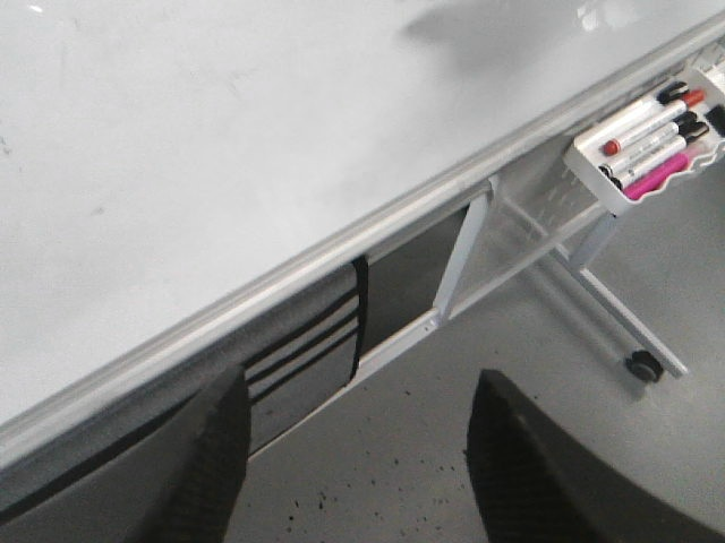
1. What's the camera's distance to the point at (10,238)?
~222 mm
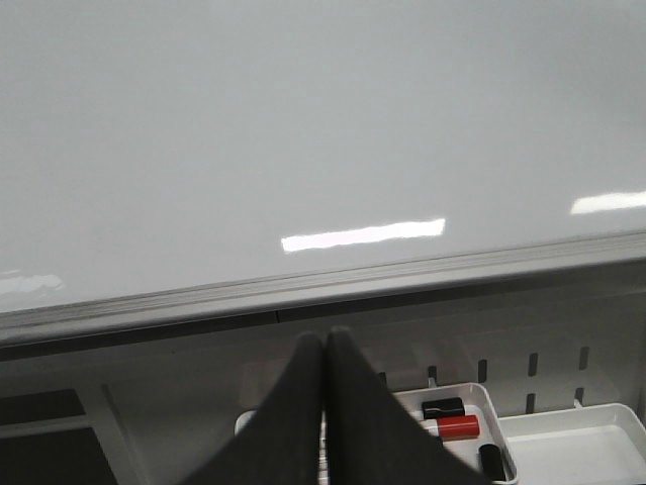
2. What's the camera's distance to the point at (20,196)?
~318 mm
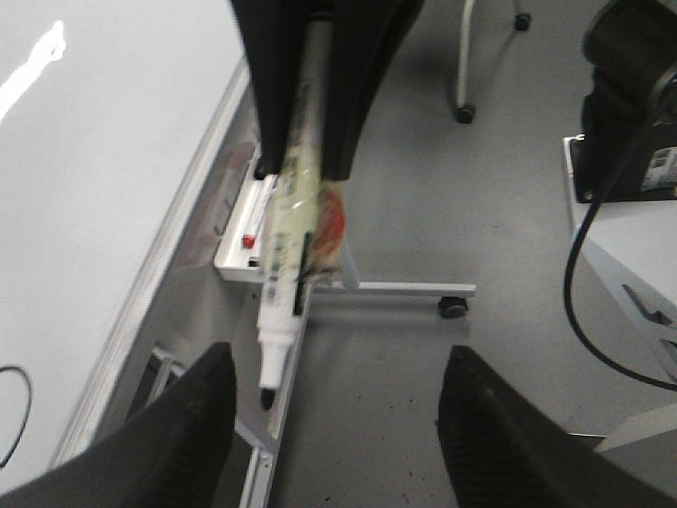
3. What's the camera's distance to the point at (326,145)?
~173 mm
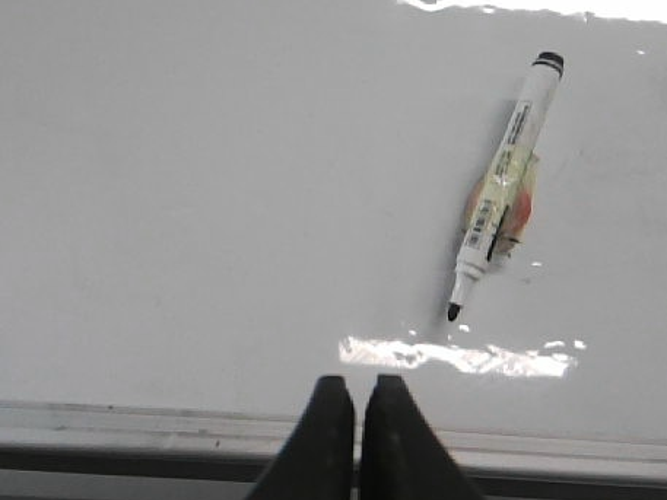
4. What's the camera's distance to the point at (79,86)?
~345 mm
